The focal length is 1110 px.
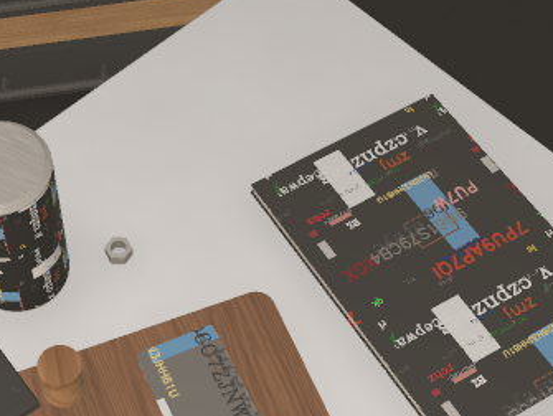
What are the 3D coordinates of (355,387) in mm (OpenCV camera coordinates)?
(49, 111, 694)

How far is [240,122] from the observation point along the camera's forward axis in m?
0.801

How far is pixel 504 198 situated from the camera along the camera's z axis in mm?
769

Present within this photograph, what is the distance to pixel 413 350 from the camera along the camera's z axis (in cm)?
70.1

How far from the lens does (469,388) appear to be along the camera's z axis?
2.262ft

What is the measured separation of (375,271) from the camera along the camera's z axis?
2.396 feet

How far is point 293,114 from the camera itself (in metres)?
0.808

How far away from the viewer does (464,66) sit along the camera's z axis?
1.799 metres

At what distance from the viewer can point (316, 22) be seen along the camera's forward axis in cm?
85.7

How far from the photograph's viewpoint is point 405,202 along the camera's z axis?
0.762 meters
